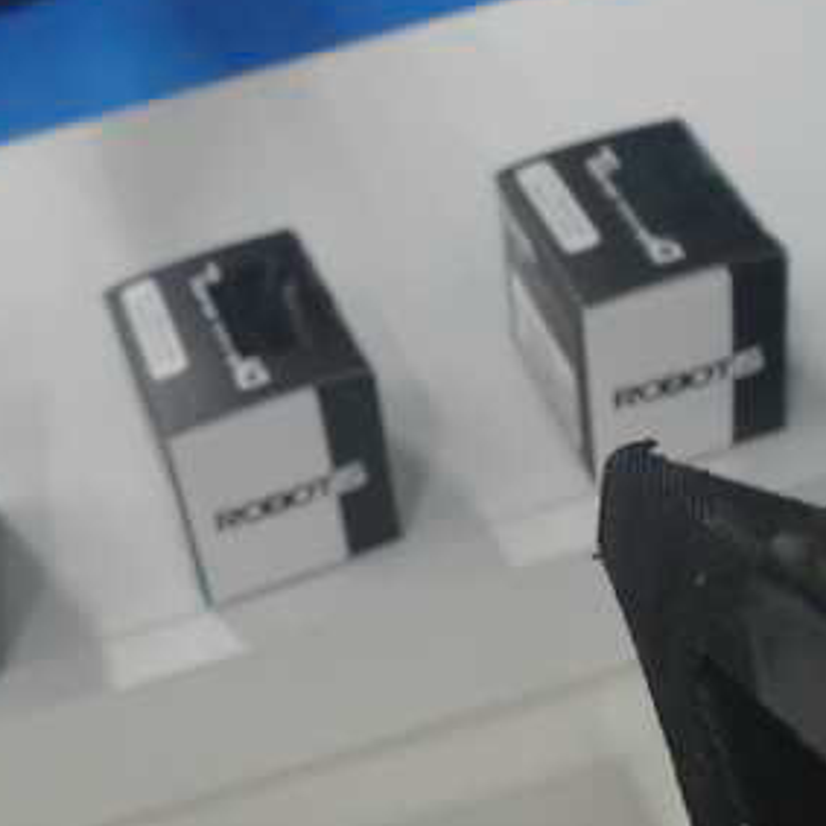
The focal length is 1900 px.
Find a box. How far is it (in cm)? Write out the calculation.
Position in the image: (252, 375)
Edges: (212, 253), (317, 572)
Span in the image = sqrt((317 - 212)^2 + (572 - 253)^2) = 336 px
True span ≈ 7.7 cm
Depth = focal length * true span / span in the image = 1900 * 7.7 / 336 = 43.5 cm
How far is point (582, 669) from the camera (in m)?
0.460
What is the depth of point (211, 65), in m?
0.756
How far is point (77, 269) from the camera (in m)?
0.540
